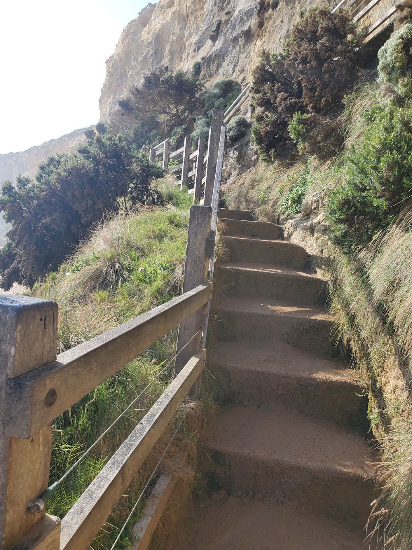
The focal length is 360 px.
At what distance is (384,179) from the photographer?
316 cm

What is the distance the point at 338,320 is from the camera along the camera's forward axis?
12.0 feet

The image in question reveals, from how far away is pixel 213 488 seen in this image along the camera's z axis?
2738 mm

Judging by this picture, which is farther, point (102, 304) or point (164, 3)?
point (164, 3)

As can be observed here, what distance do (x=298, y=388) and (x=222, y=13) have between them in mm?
22994

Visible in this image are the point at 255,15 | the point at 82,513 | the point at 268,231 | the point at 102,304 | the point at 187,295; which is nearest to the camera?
the point at 82,513

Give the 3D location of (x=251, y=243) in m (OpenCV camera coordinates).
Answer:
(0.66, -0.46, 5.16)

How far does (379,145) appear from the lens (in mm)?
3258

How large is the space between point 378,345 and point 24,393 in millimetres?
2894

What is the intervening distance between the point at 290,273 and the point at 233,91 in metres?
13.6

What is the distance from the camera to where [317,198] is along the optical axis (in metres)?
5.11

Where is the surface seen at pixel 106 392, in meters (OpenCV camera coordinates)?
(-0.66, 0.78, 2.38)

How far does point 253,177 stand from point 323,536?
6.58 meters

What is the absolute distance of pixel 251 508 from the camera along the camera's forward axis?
8.55 feet

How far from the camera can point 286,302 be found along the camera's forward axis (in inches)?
171

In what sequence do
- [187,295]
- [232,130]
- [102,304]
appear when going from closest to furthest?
[187,295], [102,304], [232,130]

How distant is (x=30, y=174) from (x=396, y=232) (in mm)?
62969

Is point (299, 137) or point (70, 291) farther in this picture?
point (299, 137)

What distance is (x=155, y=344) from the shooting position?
3.19m

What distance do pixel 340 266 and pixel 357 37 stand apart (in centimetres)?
472

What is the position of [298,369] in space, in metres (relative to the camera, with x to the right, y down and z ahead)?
(0.84, 0.86, 3.29)

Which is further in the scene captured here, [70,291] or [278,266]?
[278,266]

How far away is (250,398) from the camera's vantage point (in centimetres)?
327
